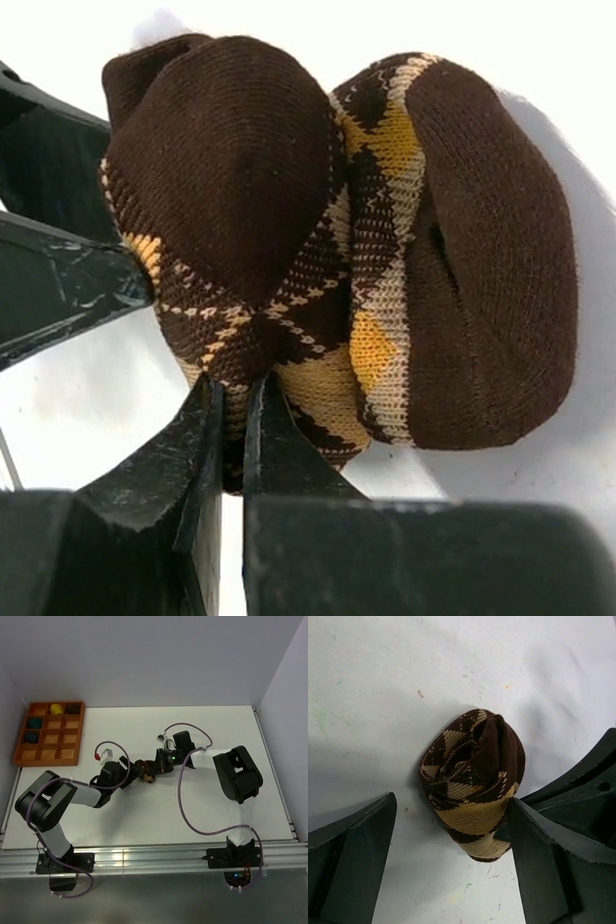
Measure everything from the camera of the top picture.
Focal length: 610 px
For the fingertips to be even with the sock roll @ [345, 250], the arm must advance 0.8 cm.
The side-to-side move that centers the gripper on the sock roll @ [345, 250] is 2.2 cm to the right.
